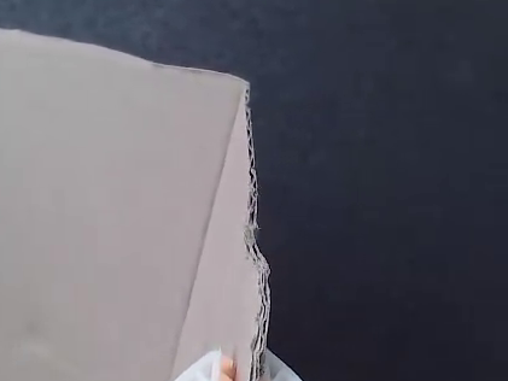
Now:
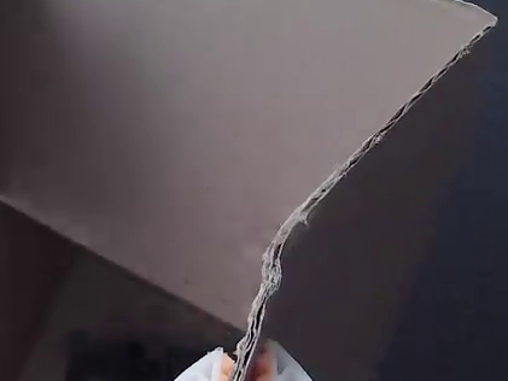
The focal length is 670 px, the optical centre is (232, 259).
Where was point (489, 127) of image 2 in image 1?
[269, 172]
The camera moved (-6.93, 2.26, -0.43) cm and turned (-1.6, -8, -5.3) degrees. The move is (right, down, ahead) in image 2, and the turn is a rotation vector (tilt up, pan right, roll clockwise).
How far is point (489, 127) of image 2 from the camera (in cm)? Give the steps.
Same point in image 1: (269, 172)
Lens distortion: too large to triangulate
Depth ≈ 32.6 cm
